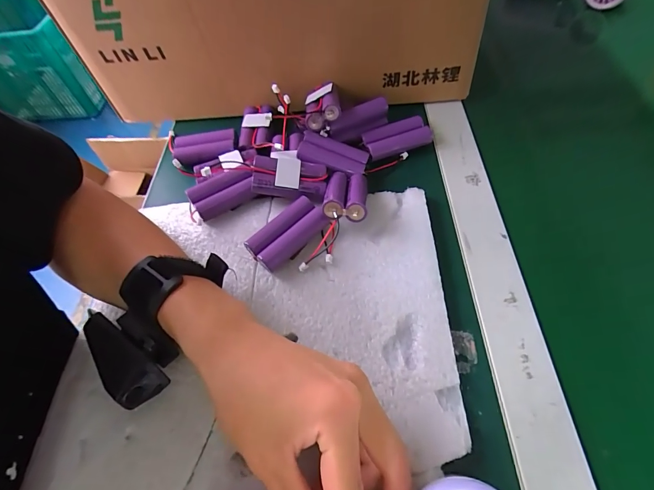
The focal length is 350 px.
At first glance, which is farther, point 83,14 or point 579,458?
point 83,14

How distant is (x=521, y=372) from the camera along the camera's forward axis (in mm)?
241

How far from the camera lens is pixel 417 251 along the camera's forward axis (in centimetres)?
28.5

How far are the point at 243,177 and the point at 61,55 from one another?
5.438 feet

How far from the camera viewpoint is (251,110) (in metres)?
0.398

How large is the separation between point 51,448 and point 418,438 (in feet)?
0.771

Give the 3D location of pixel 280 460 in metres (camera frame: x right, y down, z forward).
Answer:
(-0.023, 0.105, 0.173)

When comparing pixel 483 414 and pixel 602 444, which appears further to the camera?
pixel 602 444

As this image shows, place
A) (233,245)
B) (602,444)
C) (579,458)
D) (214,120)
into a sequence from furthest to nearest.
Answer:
(602,444) → (214,120) → (233,245) → (579,458)

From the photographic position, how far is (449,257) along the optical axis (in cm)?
28.7

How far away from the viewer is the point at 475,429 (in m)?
0.225

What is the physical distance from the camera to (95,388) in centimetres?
25.1

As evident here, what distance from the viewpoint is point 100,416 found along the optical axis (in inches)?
9.32

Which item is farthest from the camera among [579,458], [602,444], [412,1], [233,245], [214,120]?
[602,444]

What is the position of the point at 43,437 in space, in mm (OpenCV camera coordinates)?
(-190, 129, 237)

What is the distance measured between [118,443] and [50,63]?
6.017ft

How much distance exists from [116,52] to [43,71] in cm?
161.8

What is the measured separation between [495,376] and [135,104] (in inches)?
17.87

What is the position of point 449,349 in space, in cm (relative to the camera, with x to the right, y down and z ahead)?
(8.3, 7.1, 24.2)

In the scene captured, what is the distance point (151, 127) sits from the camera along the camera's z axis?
1588 millimetres

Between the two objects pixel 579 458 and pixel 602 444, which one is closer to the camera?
pixel 579 458

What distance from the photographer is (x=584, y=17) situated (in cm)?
52.3

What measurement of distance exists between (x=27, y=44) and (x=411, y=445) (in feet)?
6.539
